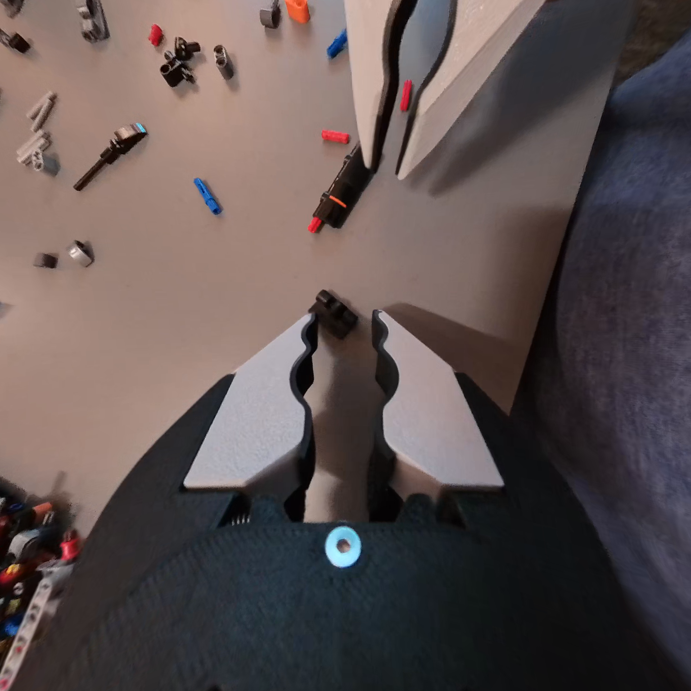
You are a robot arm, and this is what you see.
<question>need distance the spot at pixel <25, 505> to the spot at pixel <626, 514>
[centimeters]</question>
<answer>30.6</answer>
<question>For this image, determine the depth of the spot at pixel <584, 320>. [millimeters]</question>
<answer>119</answer>
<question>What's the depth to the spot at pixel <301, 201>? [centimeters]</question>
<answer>16.6</answer>
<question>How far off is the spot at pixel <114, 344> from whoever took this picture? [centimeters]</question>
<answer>17.5</answer>
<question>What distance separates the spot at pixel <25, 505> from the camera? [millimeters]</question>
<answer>174</answer>
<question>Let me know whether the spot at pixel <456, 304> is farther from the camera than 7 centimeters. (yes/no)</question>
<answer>Yes</answer>
